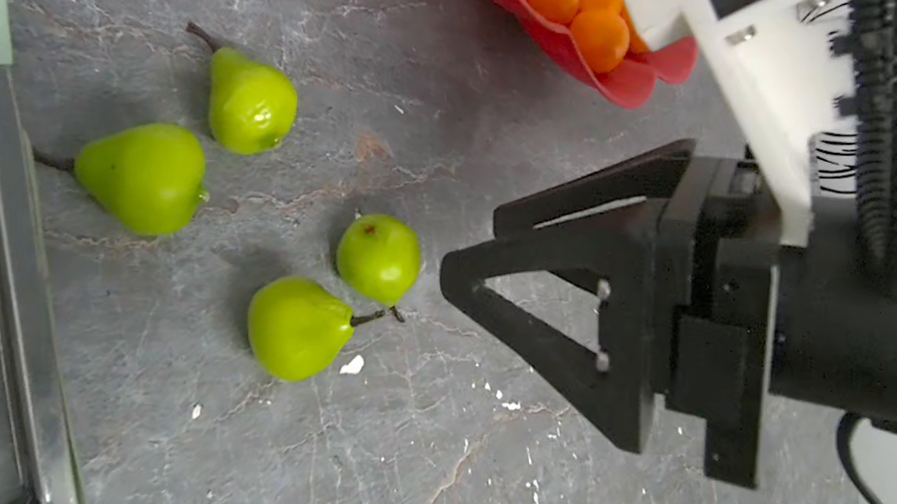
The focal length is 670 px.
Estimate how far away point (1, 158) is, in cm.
16.5
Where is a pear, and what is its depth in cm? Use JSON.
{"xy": [253, 94], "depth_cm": 21.3}
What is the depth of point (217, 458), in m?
0.21
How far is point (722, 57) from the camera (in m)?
0.18
